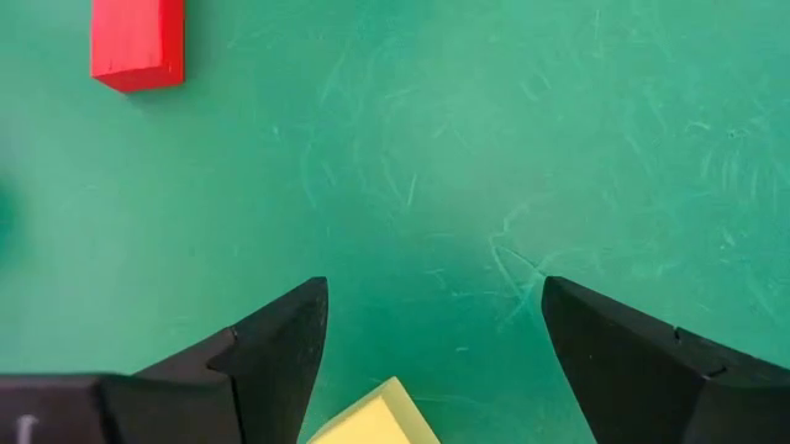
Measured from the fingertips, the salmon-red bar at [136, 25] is 15 centimetres away.
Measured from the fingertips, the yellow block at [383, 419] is 4 centimetres away.
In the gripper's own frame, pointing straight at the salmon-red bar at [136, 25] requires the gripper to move up.
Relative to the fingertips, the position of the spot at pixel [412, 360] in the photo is lower.
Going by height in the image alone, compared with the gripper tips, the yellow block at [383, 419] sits lower.
